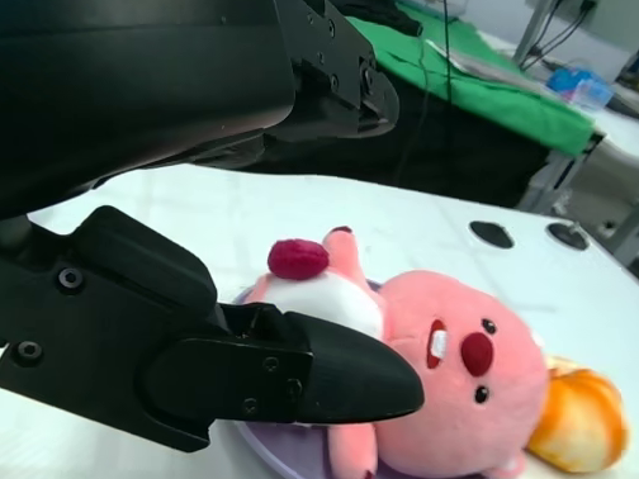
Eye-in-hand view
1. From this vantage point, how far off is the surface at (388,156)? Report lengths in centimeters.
94 cm.
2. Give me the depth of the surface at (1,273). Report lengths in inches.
3 in.
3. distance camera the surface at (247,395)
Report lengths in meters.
0.10 m.
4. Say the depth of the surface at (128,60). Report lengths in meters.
0.06 m.
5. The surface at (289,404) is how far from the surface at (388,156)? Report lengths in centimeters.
86 cm.
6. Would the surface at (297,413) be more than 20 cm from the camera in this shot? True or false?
False.
